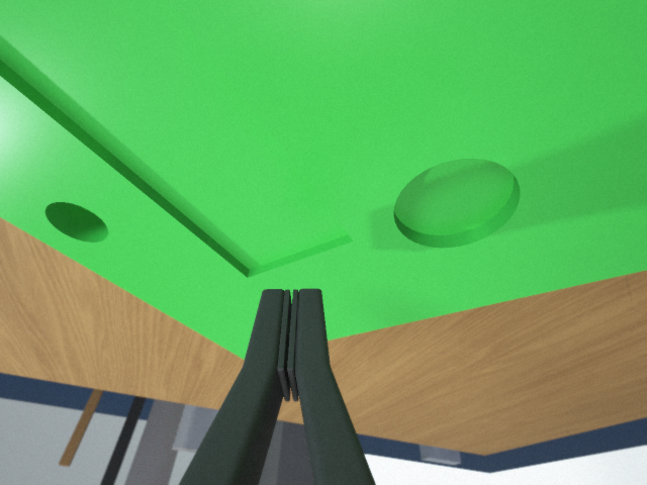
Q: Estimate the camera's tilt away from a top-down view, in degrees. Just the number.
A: 48
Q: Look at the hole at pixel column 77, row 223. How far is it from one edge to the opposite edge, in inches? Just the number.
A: 0.7
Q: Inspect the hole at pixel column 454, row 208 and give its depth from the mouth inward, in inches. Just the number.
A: 0.2
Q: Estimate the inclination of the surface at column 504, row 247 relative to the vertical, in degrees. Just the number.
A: 90
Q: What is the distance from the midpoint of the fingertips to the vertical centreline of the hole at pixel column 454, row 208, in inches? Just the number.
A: 2.0
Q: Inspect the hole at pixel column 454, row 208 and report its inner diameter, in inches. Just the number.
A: 1.3
